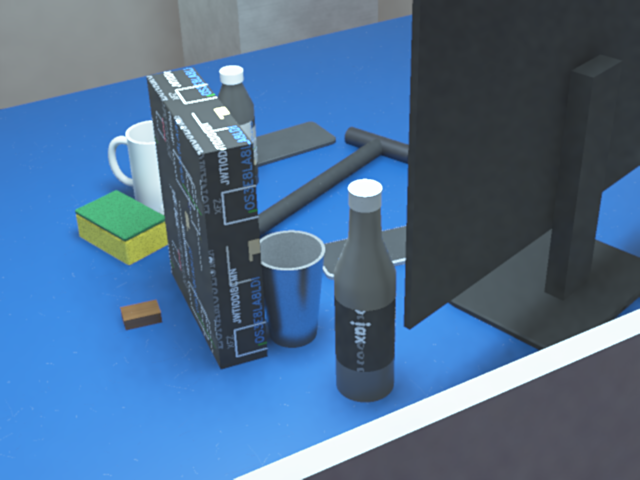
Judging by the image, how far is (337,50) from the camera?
176.9 centimetres

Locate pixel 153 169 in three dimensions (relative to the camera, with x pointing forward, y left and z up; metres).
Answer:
(1.270, 0.213, 0.090)

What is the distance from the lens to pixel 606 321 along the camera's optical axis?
42.57 inches

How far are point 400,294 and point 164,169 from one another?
30.5 cm

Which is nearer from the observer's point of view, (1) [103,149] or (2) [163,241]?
(2) [163,241]

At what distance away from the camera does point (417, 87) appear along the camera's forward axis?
31.67 inches

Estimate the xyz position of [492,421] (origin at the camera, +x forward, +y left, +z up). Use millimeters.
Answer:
(657, -114, -120)

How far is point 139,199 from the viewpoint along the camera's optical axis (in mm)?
1305

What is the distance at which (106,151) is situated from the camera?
1464 millimetres

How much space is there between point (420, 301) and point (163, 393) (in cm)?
28.4

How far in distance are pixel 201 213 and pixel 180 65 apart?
3053 millimetres

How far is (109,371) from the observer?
3.424 ft

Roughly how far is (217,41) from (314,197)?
130.0cm

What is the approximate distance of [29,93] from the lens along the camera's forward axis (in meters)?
3.717

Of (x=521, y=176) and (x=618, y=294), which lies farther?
(x=618, y=294)

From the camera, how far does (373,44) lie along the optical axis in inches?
70.43

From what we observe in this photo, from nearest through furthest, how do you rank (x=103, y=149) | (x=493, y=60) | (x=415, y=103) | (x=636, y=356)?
(x=636, y=356), (x=415, y=103), (x=493, y=60), (x=103, y=149)

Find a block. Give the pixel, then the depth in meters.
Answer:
[141,314], 1.103 meters

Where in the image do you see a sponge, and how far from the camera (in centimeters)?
[122,227], 120.7 centimeters
